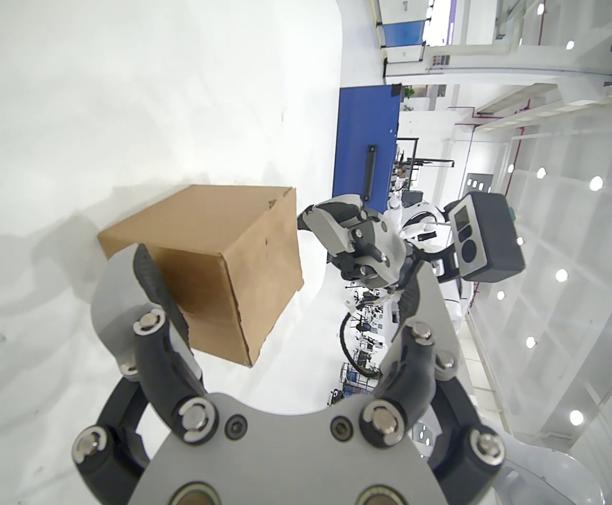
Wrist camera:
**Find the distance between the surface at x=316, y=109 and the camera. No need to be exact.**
42 cm

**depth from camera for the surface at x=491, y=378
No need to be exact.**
630 cm

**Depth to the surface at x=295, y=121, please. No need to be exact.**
35 cm

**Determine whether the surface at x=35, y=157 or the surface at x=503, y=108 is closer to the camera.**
The surface at x=35, y=157

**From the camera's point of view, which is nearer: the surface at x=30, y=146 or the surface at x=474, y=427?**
The surface at x=474, y=427

